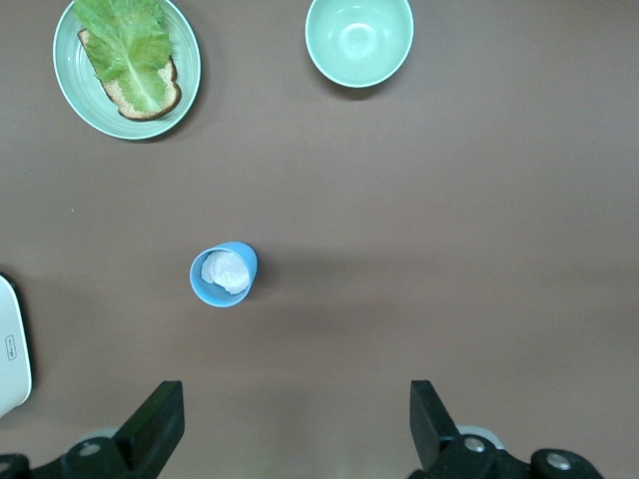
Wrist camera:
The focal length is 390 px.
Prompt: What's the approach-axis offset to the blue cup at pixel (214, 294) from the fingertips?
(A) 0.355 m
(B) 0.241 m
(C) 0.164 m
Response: A

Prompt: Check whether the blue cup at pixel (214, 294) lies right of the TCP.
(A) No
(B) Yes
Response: A

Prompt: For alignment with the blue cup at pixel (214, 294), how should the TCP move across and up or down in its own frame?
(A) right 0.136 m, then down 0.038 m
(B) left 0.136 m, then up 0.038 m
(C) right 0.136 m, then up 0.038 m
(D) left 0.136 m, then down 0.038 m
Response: D

